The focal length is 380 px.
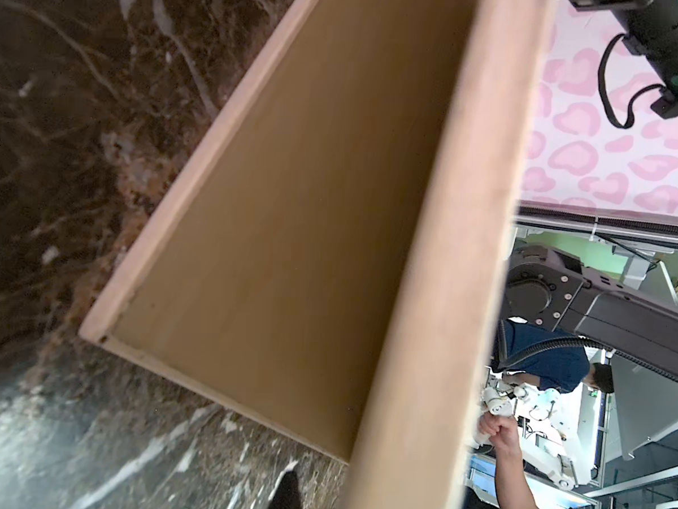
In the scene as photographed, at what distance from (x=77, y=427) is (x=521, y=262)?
405 millimetres

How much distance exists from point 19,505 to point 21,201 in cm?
6.7

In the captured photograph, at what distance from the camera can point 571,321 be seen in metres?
0.389

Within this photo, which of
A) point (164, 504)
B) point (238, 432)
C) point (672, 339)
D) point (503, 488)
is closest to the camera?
point (164, 504)

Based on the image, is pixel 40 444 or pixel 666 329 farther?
pixel 666 329

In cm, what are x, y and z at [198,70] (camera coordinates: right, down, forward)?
(-4.0, -4.9, 11.0)

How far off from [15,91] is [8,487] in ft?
0.266

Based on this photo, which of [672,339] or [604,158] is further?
[604,158]

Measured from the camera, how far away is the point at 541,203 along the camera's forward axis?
75.7cm

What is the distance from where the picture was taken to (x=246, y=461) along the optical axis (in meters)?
0.171

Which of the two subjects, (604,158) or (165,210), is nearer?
(165,210)

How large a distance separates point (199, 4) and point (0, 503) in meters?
0.126

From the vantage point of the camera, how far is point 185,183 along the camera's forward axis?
10.9 cm

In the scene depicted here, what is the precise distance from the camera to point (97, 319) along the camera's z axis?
9.2 centimetres

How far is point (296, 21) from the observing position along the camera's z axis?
0.450 ft

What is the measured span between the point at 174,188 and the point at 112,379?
5.3cm

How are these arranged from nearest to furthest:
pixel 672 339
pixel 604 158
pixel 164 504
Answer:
pixel 164 504, pixel 672 339, pixel 604 158

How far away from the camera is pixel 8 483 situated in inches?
3.28

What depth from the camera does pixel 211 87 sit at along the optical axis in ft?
0.379

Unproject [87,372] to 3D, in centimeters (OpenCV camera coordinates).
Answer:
(-6.5, 2.9, 9.6)

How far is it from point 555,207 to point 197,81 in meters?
0.794

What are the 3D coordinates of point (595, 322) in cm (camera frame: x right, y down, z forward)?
(25.7, 6.5, 38.2)

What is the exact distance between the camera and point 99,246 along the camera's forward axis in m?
0.093
